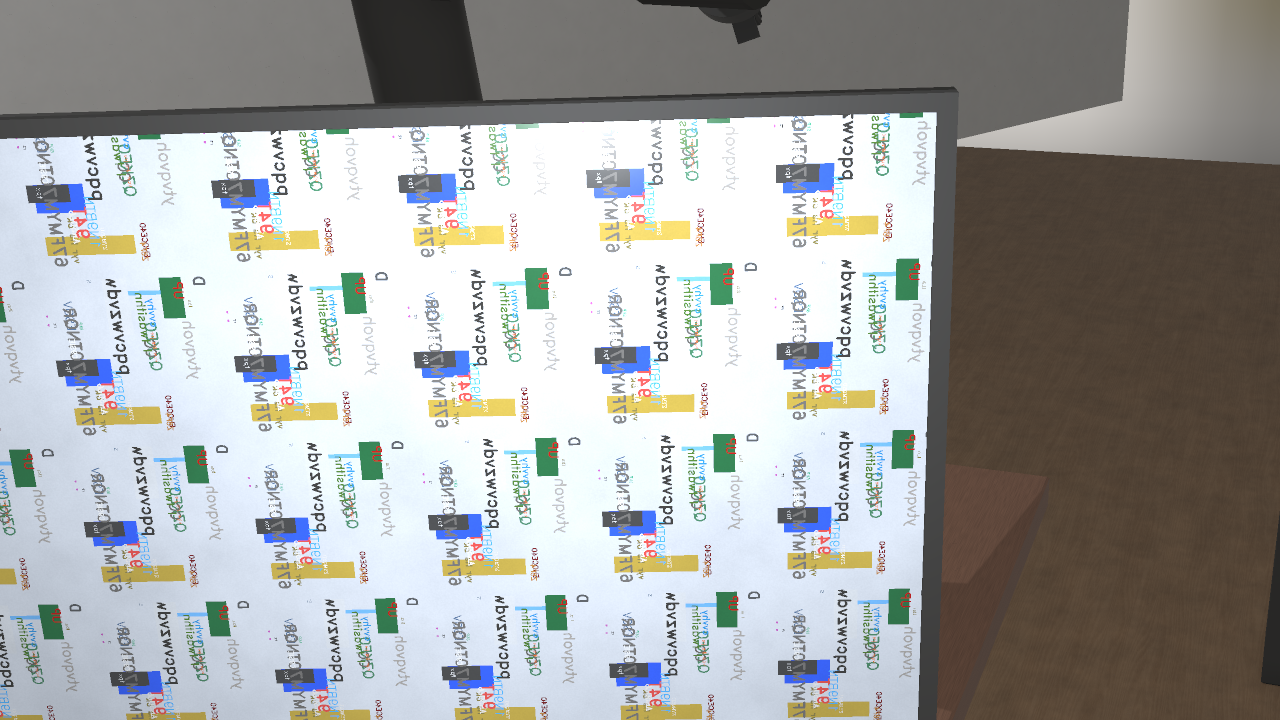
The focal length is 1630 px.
Input: What's the camera depth reading for the surface at <52, 568>?
Output: 0.764 m
Input: is the surface at <338, 121> more distant from the lens than the surface at <1252, 337>
Output: no
Input: What depth would a depth sensor at the camera report for the surface at <39, 642>?
Output: 0.778 m
Input: At what distance from the camera does the surface at <1029, 617> appear?
Output: 2.659 m
Input: What's the depth to the surface at <244, 95>?
Output: 4.134 m
Input: What's the range from the camera to the surface at <79, 442>?
Output: 0.740 m
